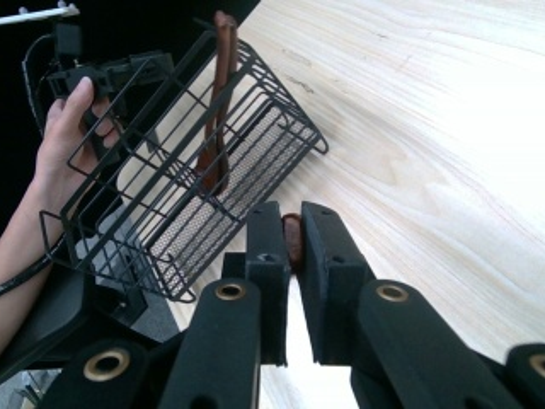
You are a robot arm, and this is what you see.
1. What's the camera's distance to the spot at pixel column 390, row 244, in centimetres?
Somewhere near 28 cm.
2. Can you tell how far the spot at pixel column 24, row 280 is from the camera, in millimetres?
It's roughly 413 mm from the lens.
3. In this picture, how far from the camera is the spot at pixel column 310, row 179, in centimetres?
I'd estimate 34 cm.
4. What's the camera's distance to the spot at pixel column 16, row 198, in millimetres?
Somewhere near 1121 mm.
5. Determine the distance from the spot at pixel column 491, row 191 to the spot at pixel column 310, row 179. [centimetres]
I'd say 14 cm.
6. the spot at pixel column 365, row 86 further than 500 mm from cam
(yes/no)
No
